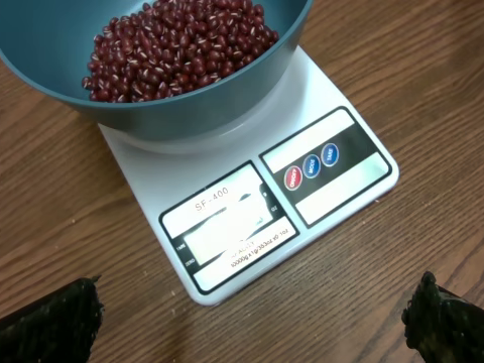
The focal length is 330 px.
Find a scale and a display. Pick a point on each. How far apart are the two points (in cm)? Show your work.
Scale: at (244, 190), depth ~ 20.4 cm
Display: at (229, 225), depth ~ 19.8 cm
Difference across the image ~ 2.3 cm
Depth difference = 20.4 - 19.8 = 0.6 cm
Distance = sqrt(difference across the image**2 + depth difference**2) = sqrt(2.3**2 + 0.6**2) = 2.4 cm
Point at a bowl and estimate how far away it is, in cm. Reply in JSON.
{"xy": [42, 31], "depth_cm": 18.7}
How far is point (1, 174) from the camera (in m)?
0.239
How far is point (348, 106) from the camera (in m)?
0.222
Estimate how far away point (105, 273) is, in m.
0.209
